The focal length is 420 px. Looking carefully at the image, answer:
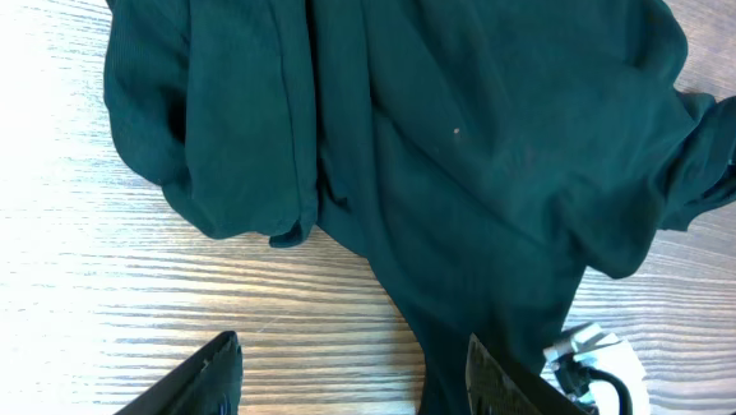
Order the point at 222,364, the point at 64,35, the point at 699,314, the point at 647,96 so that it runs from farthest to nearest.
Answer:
the point at 699,314 > the point at 647,96 > the point at 64,35 > the point at 222,364

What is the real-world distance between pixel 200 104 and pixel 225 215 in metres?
0.05

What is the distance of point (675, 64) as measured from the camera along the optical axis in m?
0.29

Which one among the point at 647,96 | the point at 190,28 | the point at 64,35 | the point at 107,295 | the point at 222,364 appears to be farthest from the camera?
the point at 647,96

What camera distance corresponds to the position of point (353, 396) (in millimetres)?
285

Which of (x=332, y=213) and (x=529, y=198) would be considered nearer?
(x=332, y=213)

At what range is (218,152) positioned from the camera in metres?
0.18

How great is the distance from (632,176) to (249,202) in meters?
0.27

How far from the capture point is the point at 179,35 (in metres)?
0.18

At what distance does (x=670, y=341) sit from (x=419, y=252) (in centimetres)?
31.2

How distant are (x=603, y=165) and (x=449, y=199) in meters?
0.11

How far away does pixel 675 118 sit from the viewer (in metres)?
0.29

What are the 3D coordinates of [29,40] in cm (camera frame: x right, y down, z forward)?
(-16.1, -8.0, 19.1)

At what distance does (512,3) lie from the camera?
25.6 centimetres

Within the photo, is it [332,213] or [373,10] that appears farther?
[332,213]

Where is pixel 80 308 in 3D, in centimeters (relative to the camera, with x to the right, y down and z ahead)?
(-15.4, 5.4, 21.6)

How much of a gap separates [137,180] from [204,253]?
5.3cm

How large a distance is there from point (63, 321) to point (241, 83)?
16.1cm

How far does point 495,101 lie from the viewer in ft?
0.77

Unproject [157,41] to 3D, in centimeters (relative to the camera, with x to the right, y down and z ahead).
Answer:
(-9.1, -7.2, 17.5)

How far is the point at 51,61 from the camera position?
195 millimetres

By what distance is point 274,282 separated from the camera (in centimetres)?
25.3

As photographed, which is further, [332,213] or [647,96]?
[647,96]
